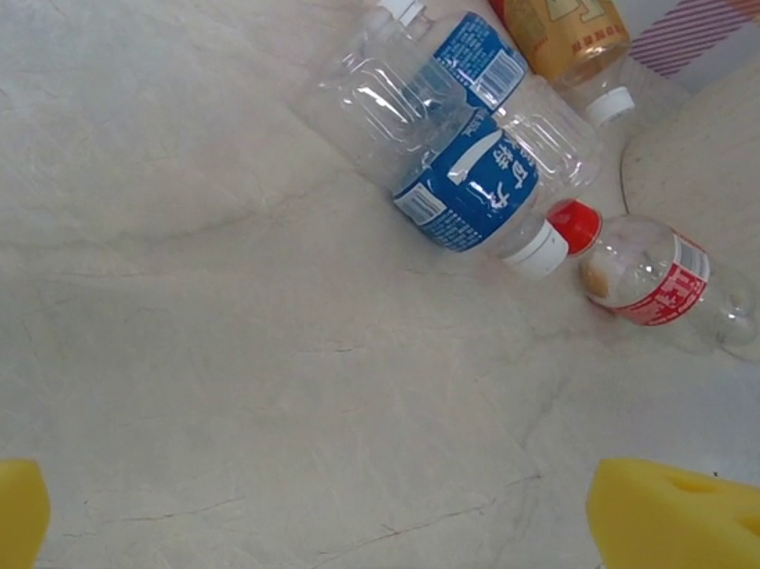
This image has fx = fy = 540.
From where this photo was taken, how far away is the red-capped bottle at (646, 268)? Tell me briefly.
=> Maybe 31.5 cm.
Which side of the fingers is the red-capped bottle at (646, 268) on, and how far over? Tell me briefly.
=> From here, 19.5 cm right.
